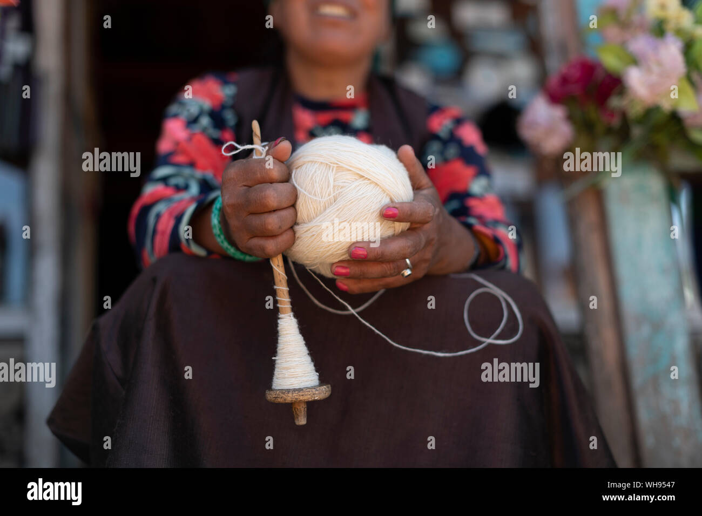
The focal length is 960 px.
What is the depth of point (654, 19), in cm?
118.3
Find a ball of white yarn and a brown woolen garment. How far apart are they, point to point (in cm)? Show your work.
Ball of white yarn: at (343, 197), depth ≈ 80.9 cm
Brown woolen garment: at (355, 409), depth ≈ 85.6 cm
Offset across the image ≈ 18.7 cm
Depth offset = 85.6 - 80.9 = 4.7 cm
Straight-line distance = sqrt(offset across the image^2 + depth offset^2) = sqrt(18.7^2 + 4.7^2) = 19.3 cm
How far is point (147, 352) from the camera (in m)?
0.84
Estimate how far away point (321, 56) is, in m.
1.12
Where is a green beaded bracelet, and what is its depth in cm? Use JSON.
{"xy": [223, 238], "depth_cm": 84.5}
